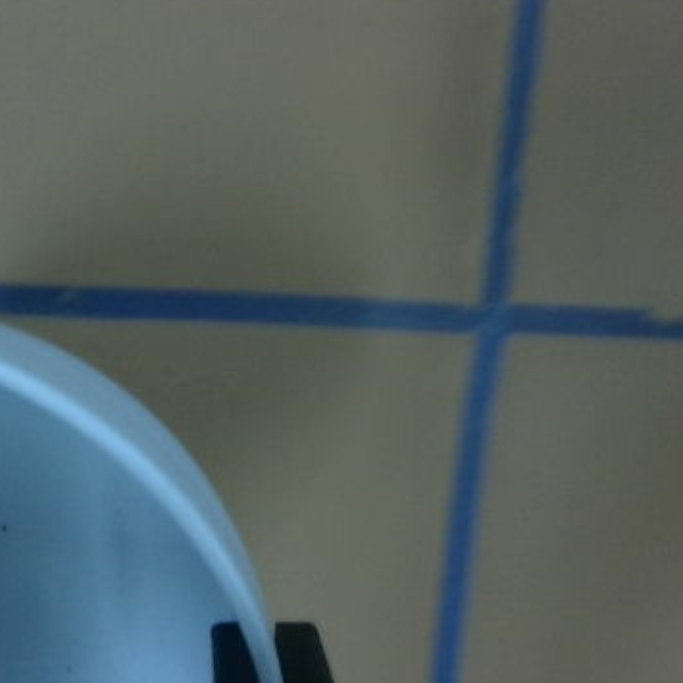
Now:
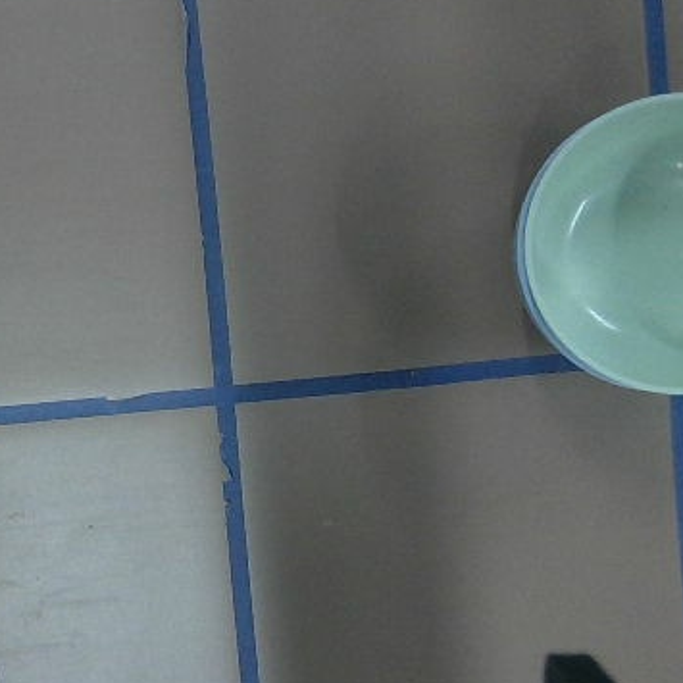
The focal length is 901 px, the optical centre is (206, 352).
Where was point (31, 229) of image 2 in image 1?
out of view
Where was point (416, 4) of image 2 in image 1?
out of view
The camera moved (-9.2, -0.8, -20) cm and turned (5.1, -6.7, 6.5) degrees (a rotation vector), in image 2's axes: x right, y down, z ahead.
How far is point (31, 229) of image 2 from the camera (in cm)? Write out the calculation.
In image 1: out of view, so can't triangulate
Depth ≈ 47.5 cm
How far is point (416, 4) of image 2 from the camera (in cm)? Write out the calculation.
In image 1: out of view, so can't triangulate
Depth ≈ 45.9 cm
